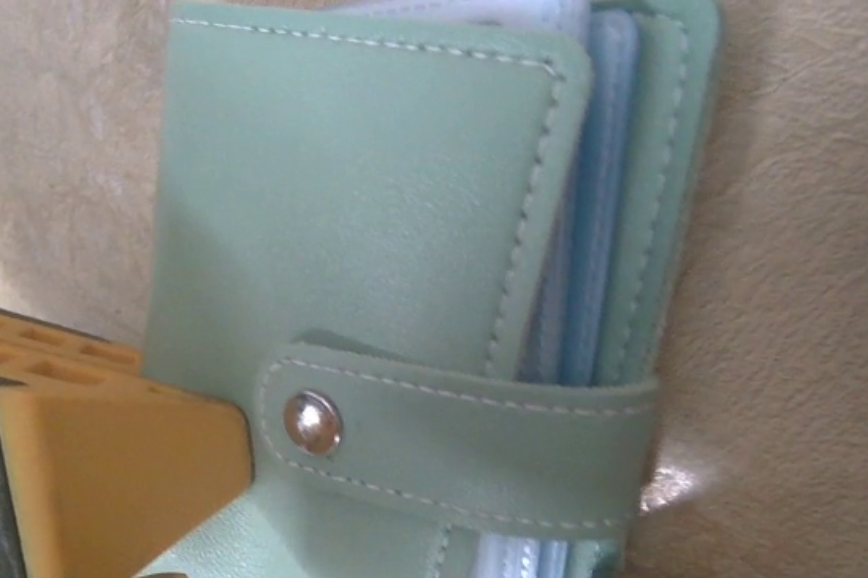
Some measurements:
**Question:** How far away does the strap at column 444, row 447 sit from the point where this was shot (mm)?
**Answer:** 80 mm

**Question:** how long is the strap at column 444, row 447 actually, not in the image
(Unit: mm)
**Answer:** 56 mm

